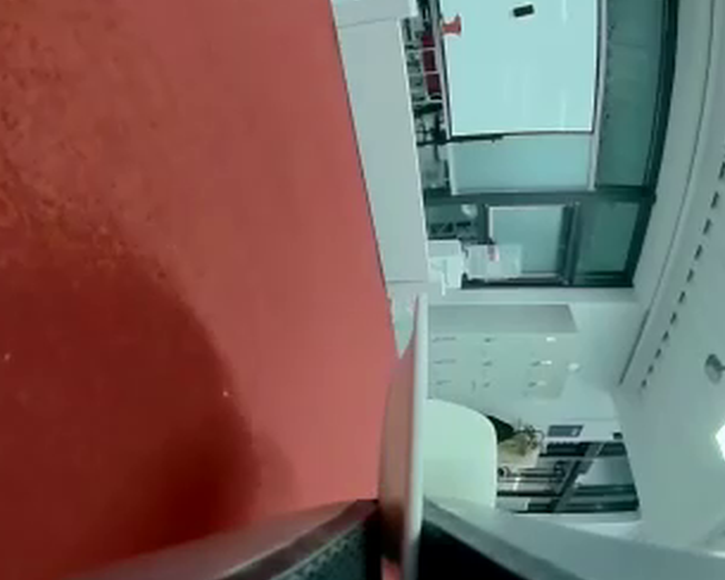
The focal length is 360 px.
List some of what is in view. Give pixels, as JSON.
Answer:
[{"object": "plate", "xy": [400, 436]}]

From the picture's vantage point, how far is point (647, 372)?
3136mm

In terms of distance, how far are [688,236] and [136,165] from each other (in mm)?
3526

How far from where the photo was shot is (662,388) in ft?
9.225

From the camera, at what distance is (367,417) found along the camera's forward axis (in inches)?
15.88

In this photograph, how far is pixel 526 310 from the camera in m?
3.047

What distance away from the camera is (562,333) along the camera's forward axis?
9.017 ft

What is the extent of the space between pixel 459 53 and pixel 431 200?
140.8cm

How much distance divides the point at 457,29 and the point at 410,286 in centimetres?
196.7

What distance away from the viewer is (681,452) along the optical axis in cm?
231.2

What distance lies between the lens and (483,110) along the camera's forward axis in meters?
2.004

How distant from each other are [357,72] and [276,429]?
1.166 ft

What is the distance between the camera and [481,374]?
126.10 inches

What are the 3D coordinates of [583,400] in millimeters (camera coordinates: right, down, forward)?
(2591, 1256, 3681)

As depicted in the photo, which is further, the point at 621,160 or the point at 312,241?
the point at 621,160

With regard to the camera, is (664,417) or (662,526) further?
(664,417)

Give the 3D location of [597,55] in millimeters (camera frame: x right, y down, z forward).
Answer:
(1288, -1350, 1648)

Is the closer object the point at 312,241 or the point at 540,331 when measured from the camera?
the point at 312,241
